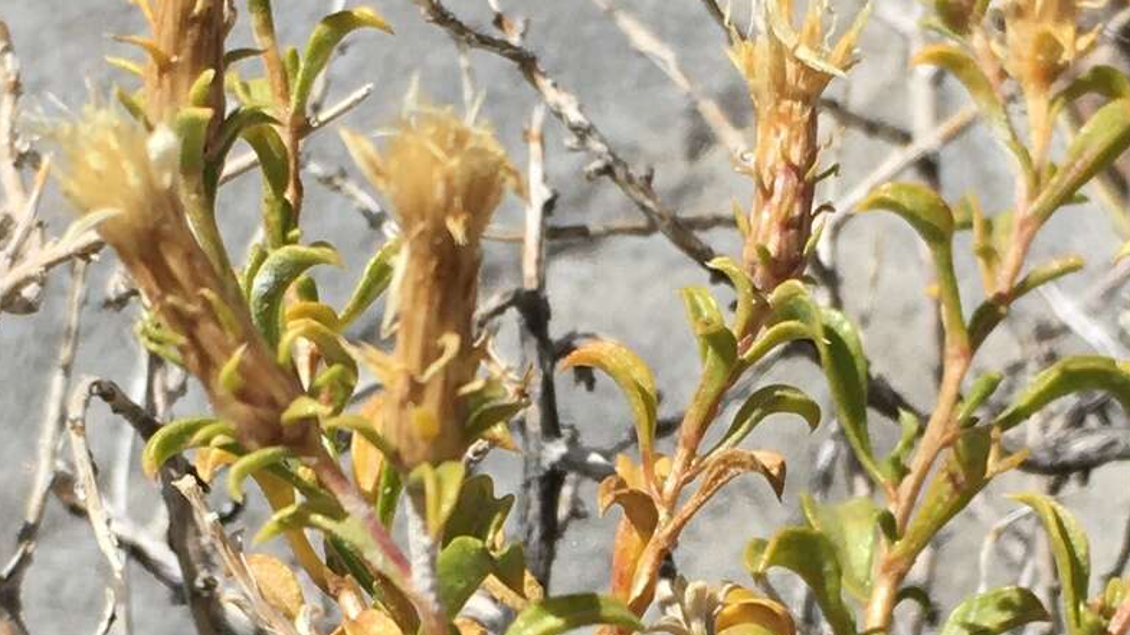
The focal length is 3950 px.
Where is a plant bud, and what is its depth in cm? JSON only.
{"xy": [434, 275], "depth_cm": 17.8}
